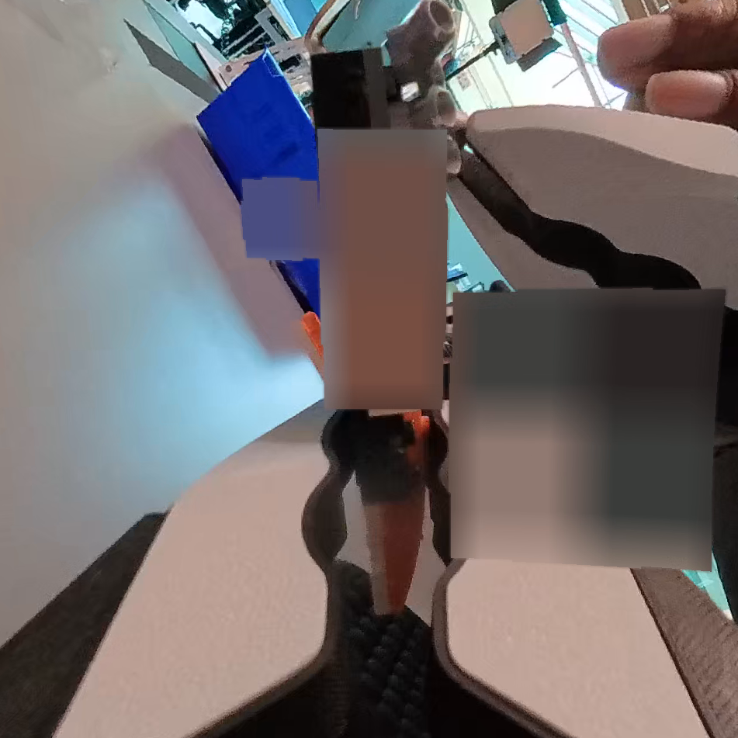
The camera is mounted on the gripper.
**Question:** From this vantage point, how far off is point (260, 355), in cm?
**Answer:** 45.5

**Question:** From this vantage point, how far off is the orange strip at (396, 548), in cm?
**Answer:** 12.2

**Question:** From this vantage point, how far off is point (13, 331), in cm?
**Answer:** 22.6

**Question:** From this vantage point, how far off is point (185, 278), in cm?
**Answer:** 41.1

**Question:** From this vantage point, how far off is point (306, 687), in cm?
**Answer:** 6.5

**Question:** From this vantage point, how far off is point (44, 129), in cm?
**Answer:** 34.9

